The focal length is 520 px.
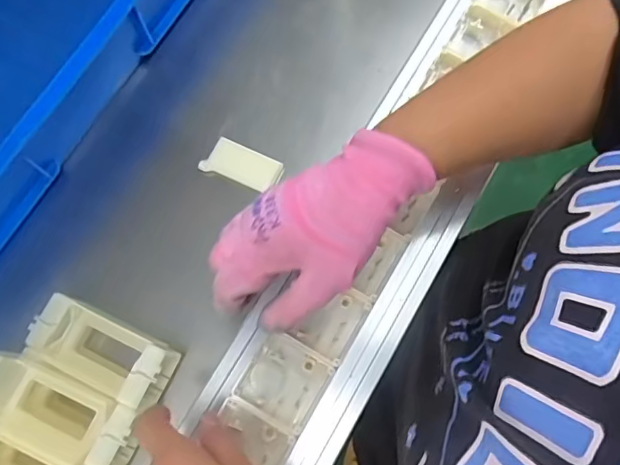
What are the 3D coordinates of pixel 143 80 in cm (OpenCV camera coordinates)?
(-18.6, -16.9, 58.3)

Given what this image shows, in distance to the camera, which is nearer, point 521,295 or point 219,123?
point 521,295

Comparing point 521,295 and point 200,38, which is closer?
point 521,295

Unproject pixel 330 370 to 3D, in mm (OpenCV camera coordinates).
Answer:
(14, 92, 347)

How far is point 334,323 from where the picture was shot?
14.35 inches

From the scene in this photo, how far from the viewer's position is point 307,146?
565mm

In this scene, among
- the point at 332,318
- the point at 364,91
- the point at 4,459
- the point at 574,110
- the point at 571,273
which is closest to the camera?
the point at 571,273

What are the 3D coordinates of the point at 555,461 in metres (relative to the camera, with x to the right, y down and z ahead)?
(0.091, 0.085, 0.195)

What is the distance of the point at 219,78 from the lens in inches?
22.89

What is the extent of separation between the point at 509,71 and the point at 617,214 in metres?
0.12

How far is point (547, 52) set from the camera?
302 mm

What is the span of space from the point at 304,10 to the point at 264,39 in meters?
0.06

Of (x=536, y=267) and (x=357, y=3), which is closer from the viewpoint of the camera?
(x=536, y=267)

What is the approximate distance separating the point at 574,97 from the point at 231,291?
0.744ft

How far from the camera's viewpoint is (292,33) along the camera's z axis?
590 mm

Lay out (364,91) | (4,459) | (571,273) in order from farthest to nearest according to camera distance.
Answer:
(364,91) → (4,459) → (571,273)

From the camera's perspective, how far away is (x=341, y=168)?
0.29 m

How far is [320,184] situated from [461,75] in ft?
0.37

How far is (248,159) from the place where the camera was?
53.5cm

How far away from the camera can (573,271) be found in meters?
0.23

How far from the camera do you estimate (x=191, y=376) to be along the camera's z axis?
634mm

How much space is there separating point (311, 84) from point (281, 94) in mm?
35

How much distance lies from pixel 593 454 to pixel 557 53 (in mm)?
218
